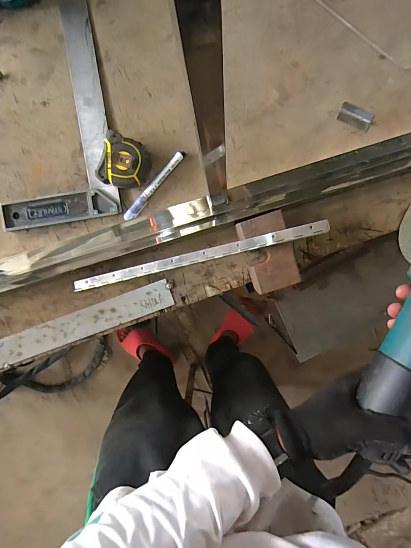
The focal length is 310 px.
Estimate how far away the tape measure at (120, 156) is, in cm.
47.5
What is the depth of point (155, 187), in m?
0.484
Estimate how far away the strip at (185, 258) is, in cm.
45.6
